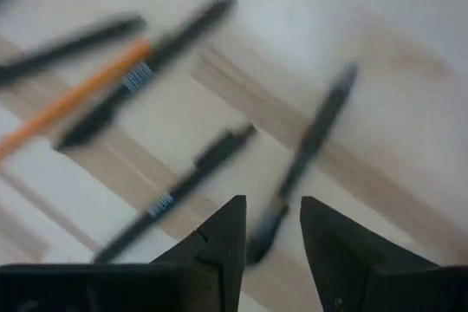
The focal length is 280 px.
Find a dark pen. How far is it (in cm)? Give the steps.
Position in the image: (262, 237)
Edges: (247, 265), (351, 65)
Span in the image = √((351 − 247)² + (265 − 65)²) = 225 px
Actual span ≈ 13.4 cm
Depth = focal length × actual span ÷ span in the image = 280 × 13.4 ÷ 225 = 16.7 cm
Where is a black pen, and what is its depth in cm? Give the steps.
Position in the image: (173, 44)
Edges: (136, 66), (151, 82)
Span in the image = √((151 − 136)² + (82 − 66)²) = 22 px
Actual span ≈ 1.3 cm
Depth = focal length × actual span ÷ span in the image = 280 × 1.3 ÷ 22 = 16.5 cm
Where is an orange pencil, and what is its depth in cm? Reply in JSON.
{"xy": [112, 73], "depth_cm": 17.3}
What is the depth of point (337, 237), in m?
0.072
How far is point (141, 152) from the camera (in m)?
0.178
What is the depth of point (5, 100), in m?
0.187
